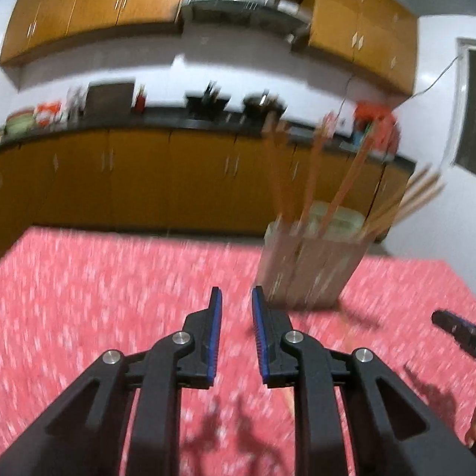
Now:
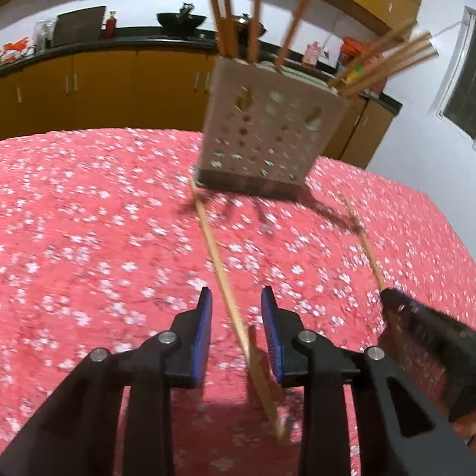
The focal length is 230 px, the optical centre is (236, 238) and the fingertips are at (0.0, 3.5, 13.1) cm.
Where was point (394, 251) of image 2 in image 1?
[409, 335]
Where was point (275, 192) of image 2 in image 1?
[316, 306]
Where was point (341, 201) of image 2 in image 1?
[366, 302]
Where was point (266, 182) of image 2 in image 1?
[310, 300]
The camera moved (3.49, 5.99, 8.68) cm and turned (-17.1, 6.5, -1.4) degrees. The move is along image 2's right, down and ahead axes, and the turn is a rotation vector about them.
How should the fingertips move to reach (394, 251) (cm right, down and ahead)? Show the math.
In image 1: (409, 335)
Lens distortion: too large to triangulate
Depth by eye ≈ 26.5 cm
Right of the camera ≈ 22.0 cm
Down from the camera ≈ 1.8 cm
From the fingertips = (right, down, depth) - fingertips = (22.0, 1.8, 26.5) - (0.0, 3.5, 13.1) = (22.0, -1.7, 13.4) cm
Between the fingers? no
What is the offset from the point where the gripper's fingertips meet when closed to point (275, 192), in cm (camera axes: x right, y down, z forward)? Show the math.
In image 1: (316, 306)
Lens distortion: too large to triangulate
Depth by eye ≈ 26.1 cm
Right of the camera = (x - centre x) × depth / focal length = (275 - 236) × 26.1 / 230 = 4.4 cm
Down from the camera = (y - centre y) × depth / focal length = (192 - 238) × 26.1 / 230 = -5.2 cm
From the fingertips = (right, down, depth) - fingertips = (4.4, -5.2, 26.1) - (0.0, 3.5, 13.1) = (4.4, -8.7, 13.0) cm
Between the fingers? no
